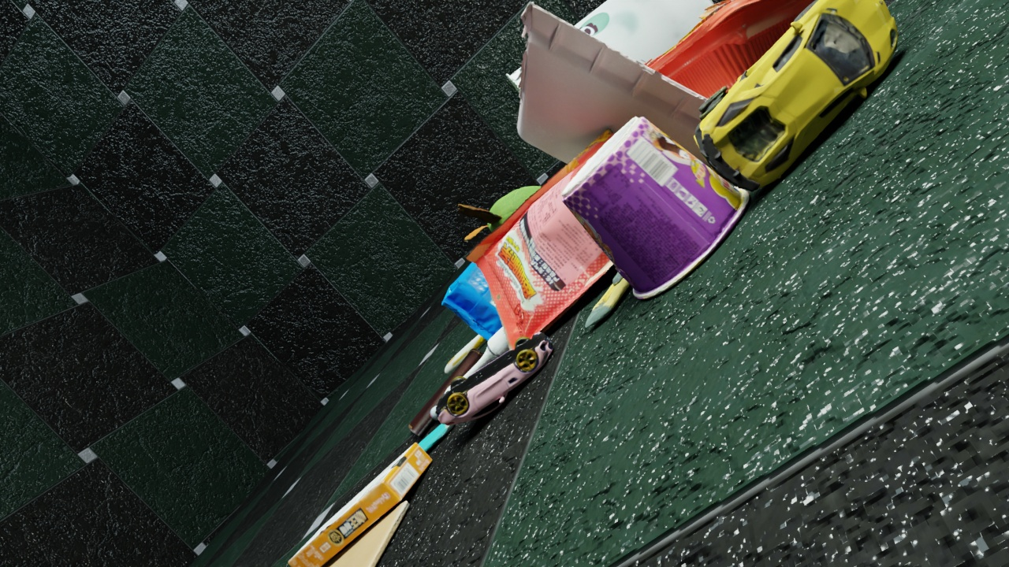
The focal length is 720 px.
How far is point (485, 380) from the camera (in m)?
0.626
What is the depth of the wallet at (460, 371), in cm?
87.3
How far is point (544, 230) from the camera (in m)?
0.651
